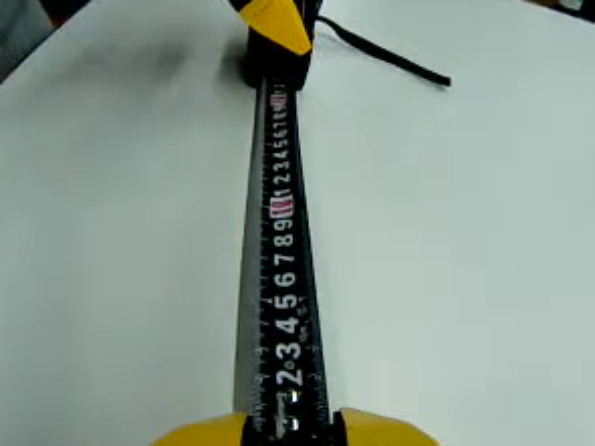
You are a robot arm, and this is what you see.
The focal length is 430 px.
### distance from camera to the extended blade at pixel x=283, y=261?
From the viewpoint of this photo, the extended blade at pixel x=283, y=261 is 164 millimeters away.

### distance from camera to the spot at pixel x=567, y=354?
From the viewpoint of this photo, the spot at pixel x=567, y=354 is 163 millimeters away.

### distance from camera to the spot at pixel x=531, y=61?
From the viewpoint of this photo, the spot at pixel x=531, y=61 is 405 millimeters away.

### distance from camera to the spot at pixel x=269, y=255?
From the viewpoint of this photo, the spot at pixel x=269, y=255 is 167 millimeters away.

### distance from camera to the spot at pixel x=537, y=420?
From the viewpoint of this photo, the spot at pixel x=537, y=420 is 141 millimeters away.

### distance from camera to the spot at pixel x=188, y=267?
From the viewpoint of this photo, the spot at pixel x=188, y=267 is 182 millimeters away.

